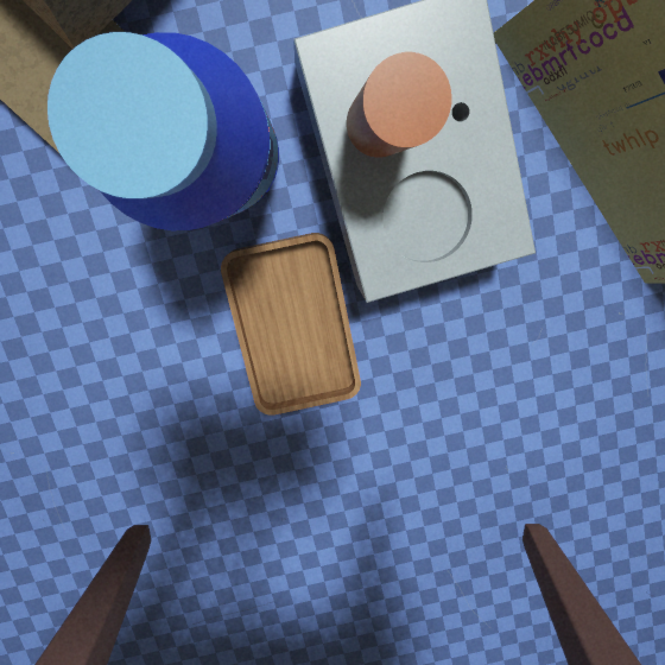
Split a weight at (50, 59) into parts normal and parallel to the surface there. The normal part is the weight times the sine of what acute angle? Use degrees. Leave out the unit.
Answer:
90
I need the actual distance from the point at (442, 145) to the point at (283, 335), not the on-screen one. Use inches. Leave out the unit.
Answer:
4.1
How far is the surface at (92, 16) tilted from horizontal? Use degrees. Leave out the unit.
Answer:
90
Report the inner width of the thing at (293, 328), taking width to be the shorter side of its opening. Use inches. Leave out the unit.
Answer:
1.7
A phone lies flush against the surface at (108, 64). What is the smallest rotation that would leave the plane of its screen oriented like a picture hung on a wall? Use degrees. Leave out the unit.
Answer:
90
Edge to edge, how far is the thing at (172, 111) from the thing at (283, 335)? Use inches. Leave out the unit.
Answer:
0.6
